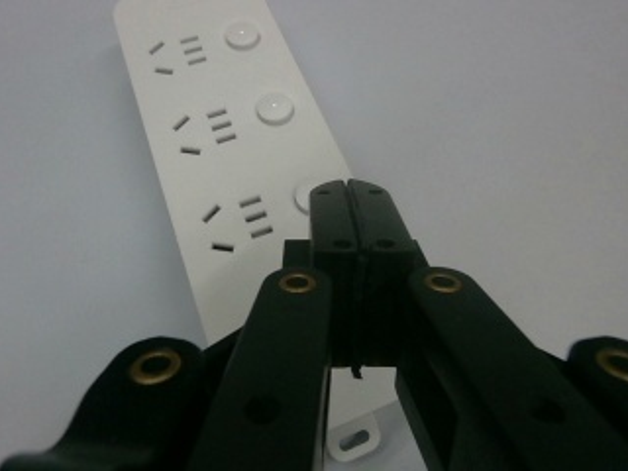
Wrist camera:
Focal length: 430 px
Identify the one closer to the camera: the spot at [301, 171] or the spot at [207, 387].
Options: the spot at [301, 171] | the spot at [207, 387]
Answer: the spot at [207, 387]
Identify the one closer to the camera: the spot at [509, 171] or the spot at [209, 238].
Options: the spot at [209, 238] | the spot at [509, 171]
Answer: the spot at [209, 238]
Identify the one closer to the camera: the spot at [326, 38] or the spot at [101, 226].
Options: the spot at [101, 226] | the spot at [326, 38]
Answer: the spot at [101, 226]
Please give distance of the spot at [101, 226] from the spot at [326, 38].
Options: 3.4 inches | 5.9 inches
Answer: 5.9 inches
